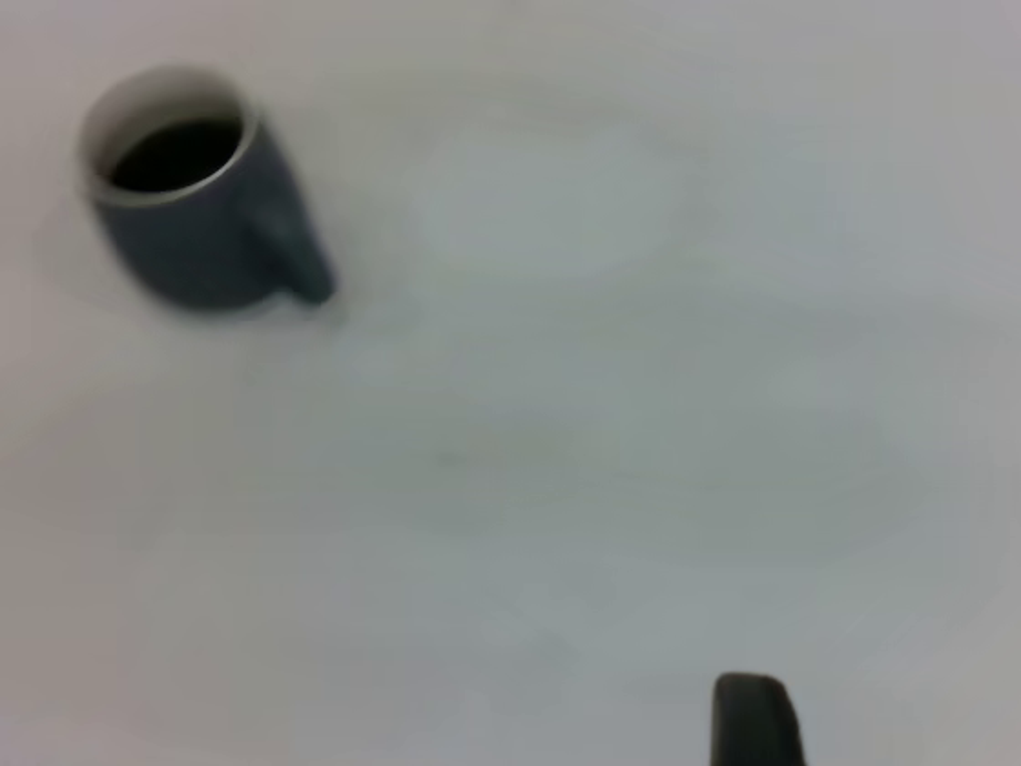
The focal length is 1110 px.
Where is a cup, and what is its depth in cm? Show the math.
Position in the image: (197, 227)
Endpoints: (105, 238), (289, 166)
Size in pixels = sqrt((289 - 105)^2 + (238 - 166)^2) = 198 px
Physical size ≈ 8.9 cm
Depth = focal length * physical size / size in pixels = 1110 * 8.9 / 198 = 49.9 cm
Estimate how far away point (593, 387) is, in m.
0.541
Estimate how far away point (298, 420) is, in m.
0.532
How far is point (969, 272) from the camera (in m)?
0.570
